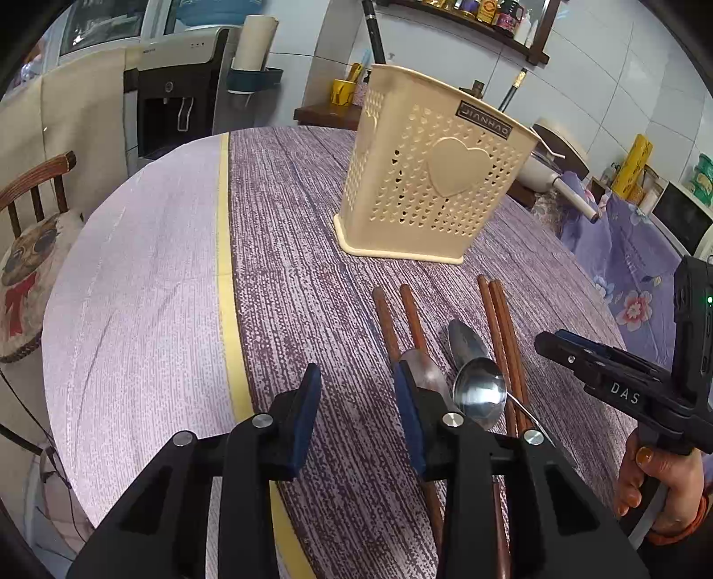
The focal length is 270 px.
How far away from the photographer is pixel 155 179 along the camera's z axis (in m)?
0.237

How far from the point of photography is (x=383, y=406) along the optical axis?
0.482 feet

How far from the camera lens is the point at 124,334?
0.124 m

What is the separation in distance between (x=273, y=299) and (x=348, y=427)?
96 mm

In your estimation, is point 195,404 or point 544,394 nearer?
point 195,404

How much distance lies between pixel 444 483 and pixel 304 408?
102 millimetres

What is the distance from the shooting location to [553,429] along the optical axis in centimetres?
15.8

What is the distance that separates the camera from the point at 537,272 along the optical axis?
322mm

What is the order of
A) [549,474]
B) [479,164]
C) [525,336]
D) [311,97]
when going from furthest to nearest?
[311,97], [525,336], [479,164], [549,474]

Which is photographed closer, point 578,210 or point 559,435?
point 559,435

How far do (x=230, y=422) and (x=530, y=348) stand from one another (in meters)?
0.244

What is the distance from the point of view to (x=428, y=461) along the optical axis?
6.2cm

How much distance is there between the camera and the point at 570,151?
0.677 meters

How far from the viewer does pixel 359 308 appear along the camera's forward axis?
192 millimetres

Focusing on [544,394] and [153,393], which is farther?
[544,394]

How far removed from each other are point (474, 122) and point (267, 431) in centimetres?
21.0

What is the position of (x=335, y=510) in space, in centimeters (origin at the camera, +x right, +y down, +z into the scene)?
(-1.0, 10.1, 10.2)

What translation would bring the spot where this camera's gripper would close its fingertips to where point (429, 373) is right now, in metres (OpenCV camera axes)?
(0.042, 0.008, 0.018)

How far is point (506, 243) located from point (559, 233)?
1.862 feet

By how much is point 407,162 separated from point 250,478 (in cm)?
19.3

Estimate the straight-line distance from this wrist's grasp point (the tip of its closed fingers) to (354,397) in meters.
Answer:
0.026

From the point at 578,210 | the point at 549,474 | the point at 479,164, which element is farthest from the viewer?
the point at 578,210

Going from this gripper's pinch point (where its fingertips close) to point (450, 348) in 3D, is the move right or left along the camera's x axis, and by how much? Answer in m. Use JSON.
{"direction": "right", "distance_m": 0.062}

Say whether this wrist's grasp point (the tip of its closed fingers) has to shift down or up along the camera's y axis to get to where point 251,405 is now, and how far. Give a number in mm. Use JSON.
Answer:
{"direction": "down", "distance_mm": 21}

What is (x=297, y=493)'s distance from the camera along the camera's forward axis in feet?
0.338

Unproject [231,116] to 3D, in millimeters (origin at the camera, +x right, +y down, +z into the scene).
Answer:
(-361, -525, 596)

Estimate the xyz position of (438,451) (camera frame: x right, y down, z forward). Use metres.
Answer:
(0.022, 0.042, 0.065)
